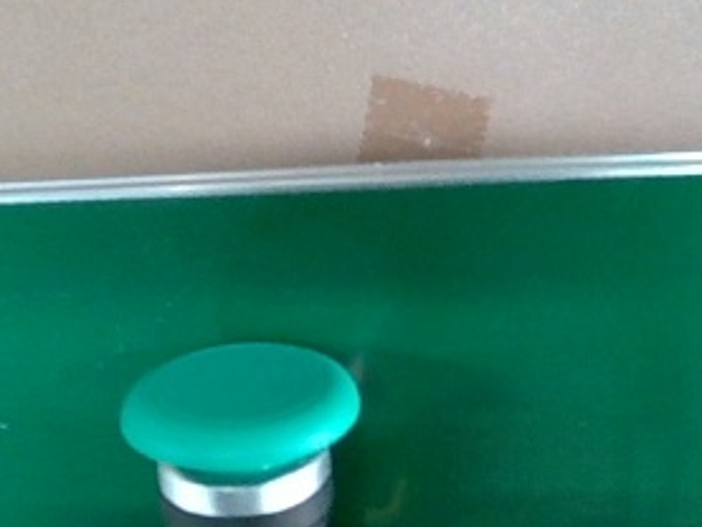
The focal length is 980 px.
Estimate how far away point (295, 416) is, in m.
0.163
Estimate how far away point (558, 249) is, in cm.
17.3
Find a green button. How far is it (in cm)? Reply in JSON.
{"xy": [239, 411], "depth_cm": 16.4}
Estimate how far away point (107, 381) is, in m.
0.185
